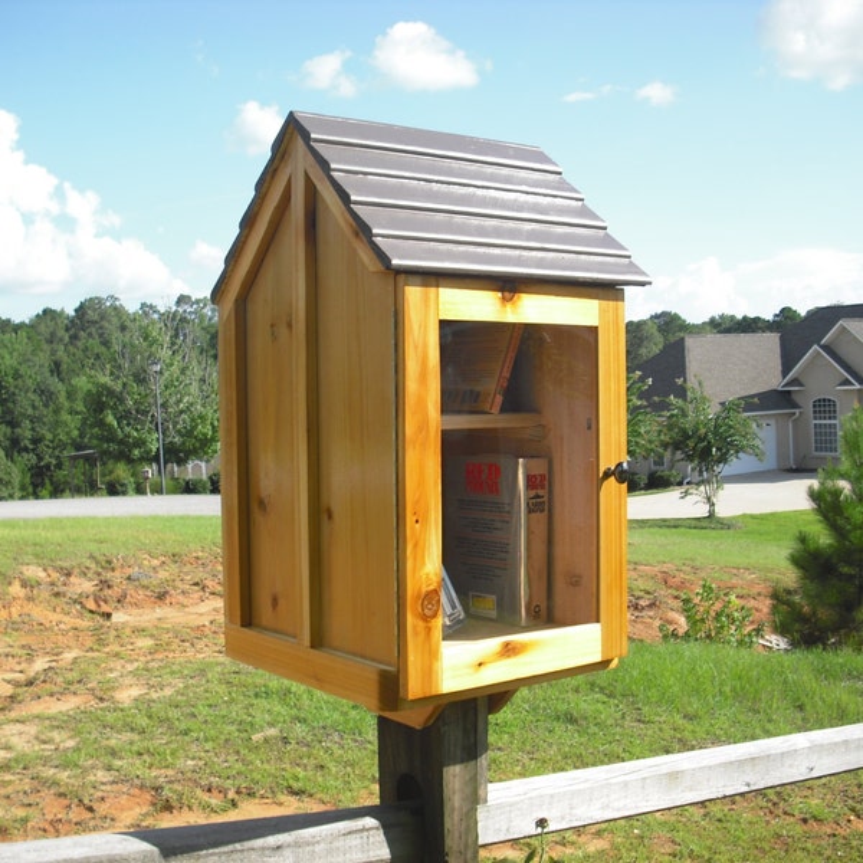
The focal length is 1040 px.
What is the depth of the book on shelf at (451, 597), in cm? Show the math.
Edges: (443, 566), (445, 633)
Actual size ~ 14.2 cm
Size in the image = sqrt((445 - 443)**2 + (633 - 566)**2) = 67 px
Distance from the camera = focal length * actual size / size in the image = 1040 * 14.2 / 67 = 220.4 cm
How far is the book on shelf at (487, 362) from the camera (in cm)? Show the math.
Edges: (482, 322), (482, 413)
Actual size ~ 19.5 cm
Size in the image = 413 - 322 = 91 px
Distance from the camera = focal length * actual size / size in the image = 1040 * 19.5 / 91 = 222.9 cm
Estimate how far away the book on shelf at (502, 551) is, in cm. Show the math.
Edges: (498, 455), (498, 622)
Actual size ~ 36.1 cm
Size in the image = 622 - 455 = 167 px
Distance from the camera = focal length * actual size / size in the image = 1040 * 36.1 / 167 = 224.8 cm
